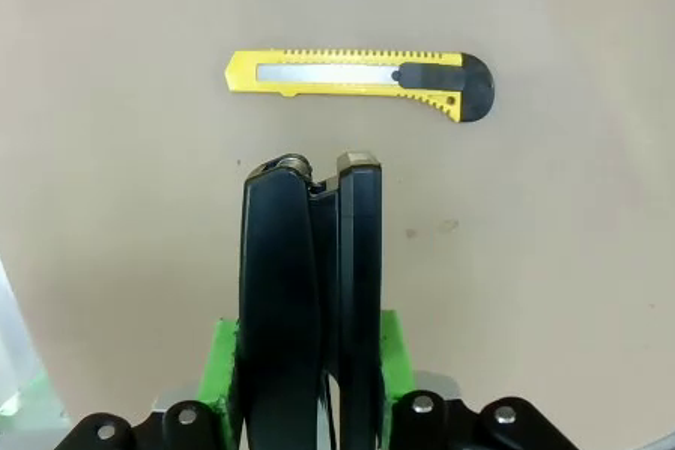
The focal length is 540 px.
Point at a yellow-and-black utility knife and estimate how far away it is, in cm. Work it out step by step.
Pixel: (451, 82)
Edge pixels: (225, 78), (493, 88)
Span in the image = √((493 - 225)² + (88 - 78)²) = 268 px
Real span ≈ 14.7 cm
Depth = focal length · real span / span in the image = 540 · 14.7 / 268 = 29.6 cm
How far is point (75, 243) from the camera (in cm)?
32.7
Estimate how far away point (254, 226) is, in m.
0.127
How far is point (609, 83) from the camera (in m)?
0.280
